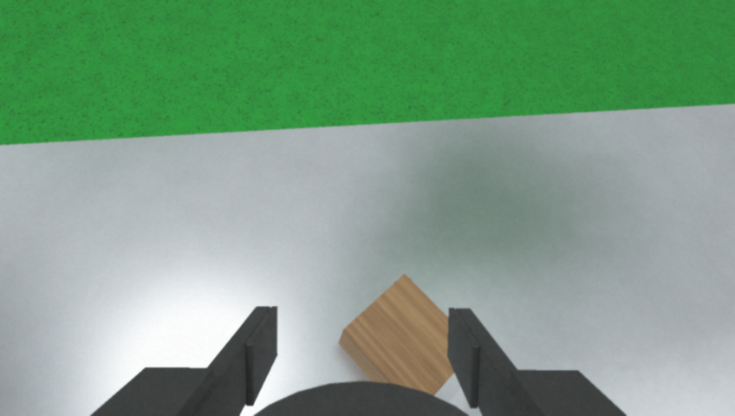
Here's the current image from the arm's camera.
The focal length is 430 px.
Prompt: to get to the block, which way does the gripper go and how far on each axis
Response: right 0.8 in, down 1.1 in and forward 2.6 in

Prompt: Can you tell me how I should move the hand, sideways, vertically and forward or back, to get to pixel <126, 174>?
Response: left 6.3 in, up 2.3 in and forward 5.3 in

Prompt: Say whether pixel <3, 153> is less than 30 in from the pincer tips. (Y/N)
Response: Y

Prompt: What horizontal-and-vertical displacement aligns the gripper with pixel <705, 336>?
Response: right 9.2 in and down 2.0 in

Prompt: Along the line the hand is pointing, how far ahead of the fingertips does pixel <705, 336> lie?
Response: 5.0 in

